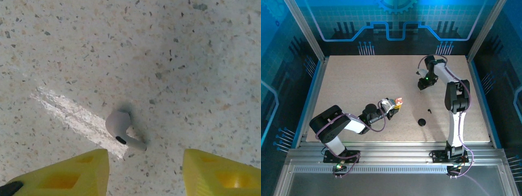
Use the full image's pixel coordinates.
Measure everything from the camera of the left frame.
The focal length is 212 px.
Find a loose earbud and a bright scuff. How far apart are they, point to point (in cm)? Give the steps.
Loose earbud: pixel (121, 129), depth: about 13.1 cm
Bright scuff: pixel (72, 113), depth: about 14.4 cm
Offset in the image plane: about 3.6 cm
Depth offset = 14.4 - 13.1 = 1.3 cm
Distance = sqrt(offset in the image plane^2 + depth offset^2) = sqrt(3.6^2 + 1.3^2) = 3.8 cm
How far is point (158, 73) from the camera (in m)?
0.126
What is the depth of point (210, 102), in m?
0.126
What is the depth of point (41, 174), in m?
0.068
